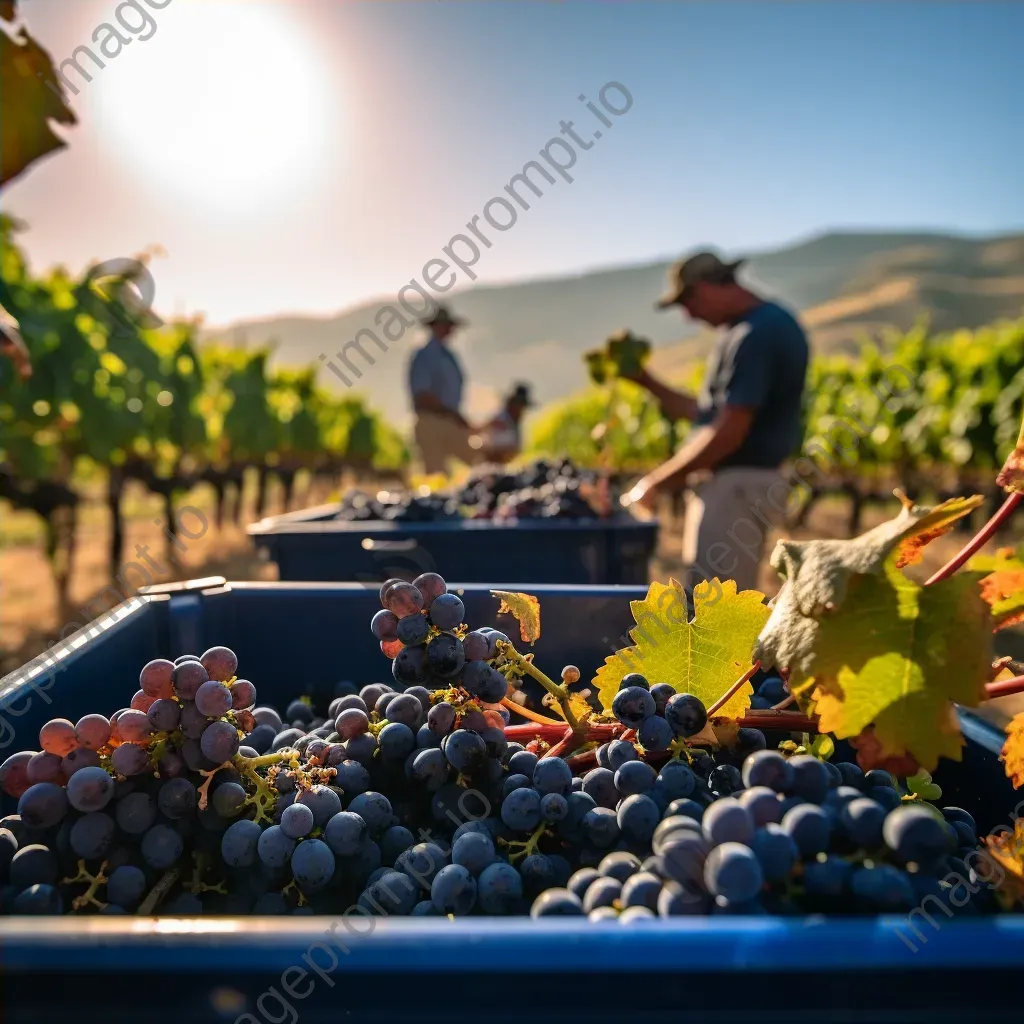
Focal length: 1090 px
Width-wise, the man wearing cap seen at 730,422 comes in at 0.47 meters.
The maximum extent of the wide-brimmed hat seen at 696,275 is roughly 0.33 meters.
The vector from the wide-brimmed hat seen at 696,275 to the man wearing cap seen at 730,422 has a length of 0.54 meters.
